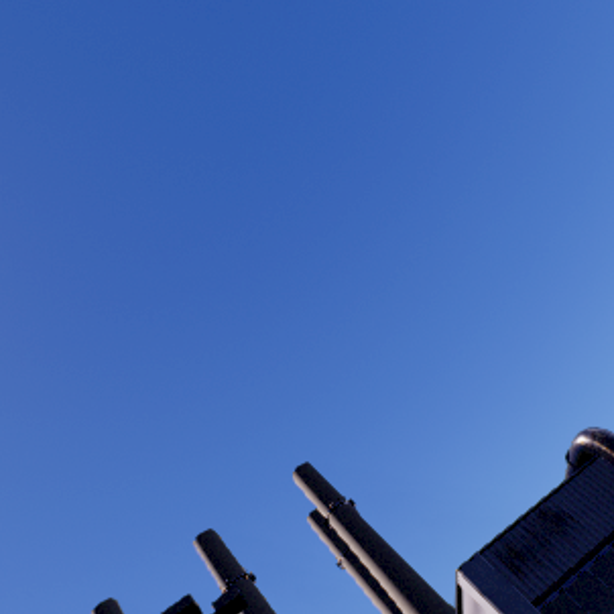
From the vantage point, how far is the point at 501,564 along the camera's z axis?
2117 cm

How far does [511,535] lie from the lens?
2189cm

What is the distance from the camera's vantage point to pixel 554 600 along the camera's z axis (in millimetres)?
20072

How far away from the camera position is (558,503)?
22.5 metres

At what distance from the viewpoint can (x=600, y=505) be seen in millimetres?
22173

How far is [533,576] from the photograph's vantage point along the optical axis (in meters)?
20.7

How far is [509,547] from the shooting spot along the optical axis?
21559mm
